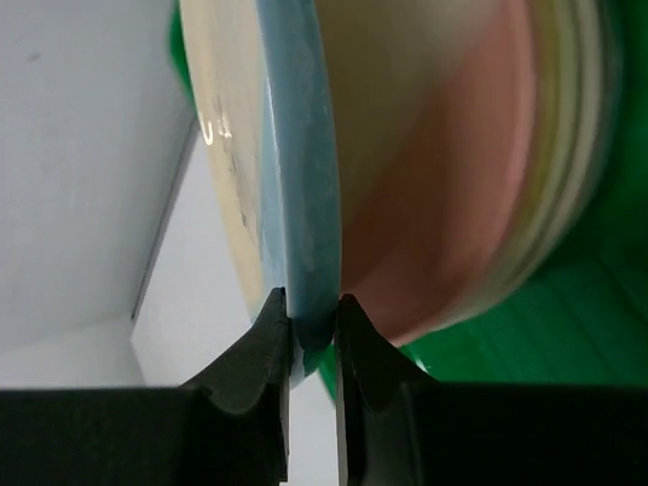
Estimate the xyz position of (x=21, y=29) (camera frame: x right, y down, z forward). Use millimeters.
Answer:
(-251, -176, 384)

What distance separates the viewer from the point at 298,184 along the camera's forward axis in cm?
10.6

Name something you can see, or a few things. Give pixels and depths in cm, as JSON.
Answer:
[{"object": "bin", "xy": [605, 335], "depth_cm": 19.7}]

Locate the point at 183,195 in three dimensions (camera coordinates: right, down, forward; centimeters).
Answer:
(-16.8, -5.7, 56.5)

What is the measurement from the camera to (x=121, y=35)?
430mm

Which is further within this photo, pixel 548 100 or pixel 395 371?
pixel 548 100

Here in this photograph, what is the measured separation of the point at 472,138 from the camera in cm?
14.8

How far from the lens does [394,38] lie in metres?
0.166

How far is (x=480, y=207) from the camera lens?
0.150 m

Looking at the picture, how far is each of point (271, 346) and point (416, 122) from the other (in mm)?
102

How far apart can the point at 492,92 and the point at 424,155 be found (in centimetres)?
3.3

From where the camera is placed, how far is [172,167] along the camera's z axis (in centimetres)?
63.5

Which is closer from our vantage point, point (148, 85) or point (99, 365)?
point (148, 85)

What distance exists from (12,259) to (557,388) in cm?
77.8

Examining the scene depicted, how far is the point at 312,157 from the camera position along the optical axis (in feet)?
0.345

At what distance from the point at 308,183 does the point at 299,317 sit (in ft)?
0.116

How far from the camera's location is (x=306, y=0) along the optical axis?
0.327 ft

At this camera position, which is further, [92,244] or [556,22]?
[92,244]
